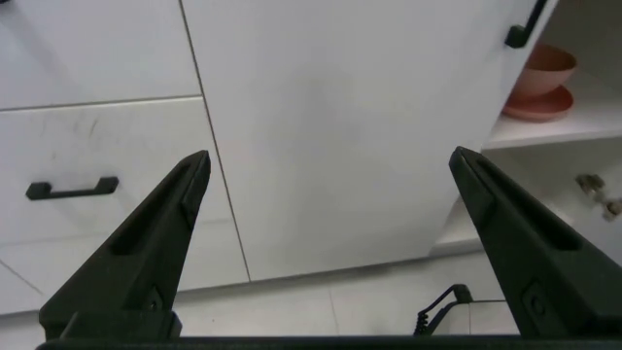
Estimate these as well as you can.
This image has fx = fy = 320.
### Not the pixel distance, the real one: how far is the spot at pixel (x=405, y=34) from the spot at pixel (x=421, y=295)? In cm, please.
61.4 cm.

### Tell me the distance from the viewpoint to the spot at pixel (x=52, y=131). In cm, please.
35.6 cm.

### How distant is the spot at pixel (x=52, y=131) from the spot at pixel (x=17, y=142)? In cm, please.
4.5 cm.

### Give the 3D distance separating the spot at pixel (x=338, y=239) and the spot at pixel (x=267, y=321). In cm, please.
27.0 cm.

